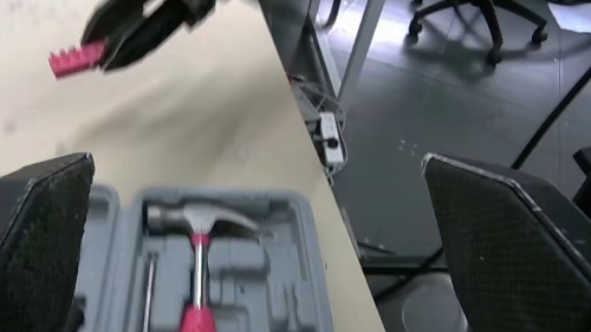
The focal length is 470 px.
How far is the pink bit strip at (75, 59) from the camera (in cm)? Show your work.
Actual span ~ 3.9 cm
Edges: (51, 67), (103, 50)
Span in the image = sqrt((103 - 51)**2 + (67 - 50)**2) = 55 px
Depth = focal length * actual span / span in the image = 470 * 3.9 / 55 = 33.3 cm
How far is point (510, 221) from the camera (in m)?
0.07
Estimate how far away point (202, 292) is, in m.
0.26
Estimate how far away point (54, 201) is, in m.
0.08
